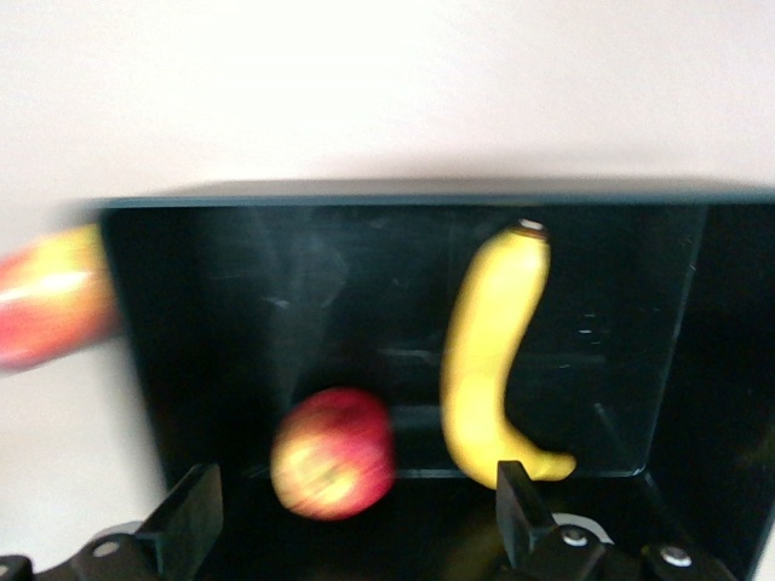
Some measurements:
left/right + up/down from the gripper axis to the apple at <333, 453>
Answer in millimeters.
Left: 24 millimetres and down: 41 millimetres.
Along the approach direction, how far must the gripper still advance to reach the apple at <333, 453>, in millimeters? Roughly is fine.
~109 millimetres.
